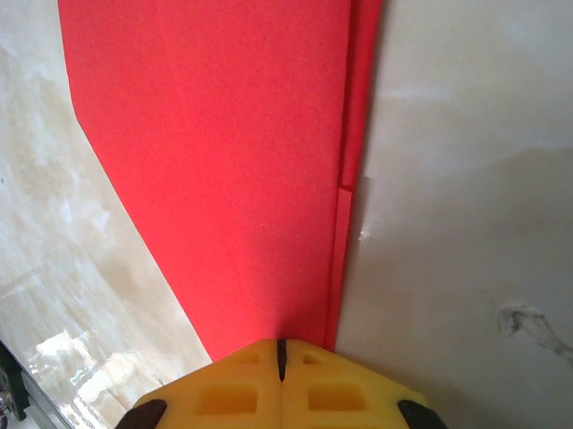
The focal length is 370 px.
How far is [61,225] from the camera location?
15.8cm

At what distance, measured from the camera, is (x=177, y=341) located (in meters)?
0.126

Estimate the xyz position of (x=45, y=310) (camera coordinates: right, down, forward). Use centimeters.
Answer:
(-14.0, 5.6, 20.9)

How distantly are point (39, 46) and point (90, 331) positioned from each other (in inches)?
4.94

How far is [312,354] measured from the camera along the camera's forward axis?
0.081m

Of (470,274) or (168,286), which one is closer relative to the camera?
(470,274)

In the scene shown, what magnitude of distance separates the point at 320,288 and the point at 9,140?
167 mm

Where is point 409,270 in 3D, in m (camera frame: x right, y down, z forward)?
(0.023, 0.010, 0.067)

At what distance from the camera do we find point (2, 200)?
0.197 metres

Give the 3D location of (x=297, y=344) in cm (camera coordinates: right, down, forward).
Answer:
(0.3, 3.1, 8.5)

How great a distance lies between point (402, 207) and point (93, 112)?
9.9 cm

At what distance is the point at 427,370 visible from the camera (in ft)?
0.233

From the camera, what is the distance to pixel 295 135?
71mm

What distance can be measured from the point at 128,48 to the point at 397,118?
7.2 cm

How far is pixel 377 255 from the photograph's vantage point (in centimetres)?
7.0

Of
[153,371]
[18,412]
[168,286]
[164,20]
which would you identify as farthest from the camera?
[18,412]

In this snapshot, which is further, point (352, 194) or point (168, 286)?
point (168, 286)

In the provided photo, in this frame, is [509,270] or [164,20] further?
[164,20]

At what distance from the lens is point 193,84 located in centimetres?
8.3

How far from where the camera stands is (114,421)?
19.3cm

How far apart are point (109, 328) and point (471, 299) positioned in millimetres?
151

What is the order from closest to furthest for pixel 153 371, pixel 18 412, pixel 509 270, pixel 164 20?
pixel 509 270 → pixel 164 20 → pixel 153 371 → pixel 18 412
